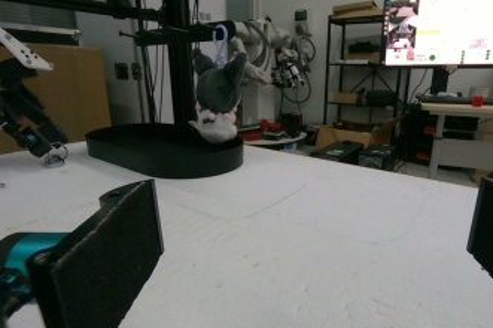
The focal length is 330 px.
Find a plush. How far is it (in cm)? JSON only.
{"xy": [219, 79], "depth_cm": 45.8}
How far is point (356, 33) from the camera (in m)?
3.133
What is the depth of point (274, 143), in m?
2.943
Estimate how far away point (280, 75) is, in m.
3.087
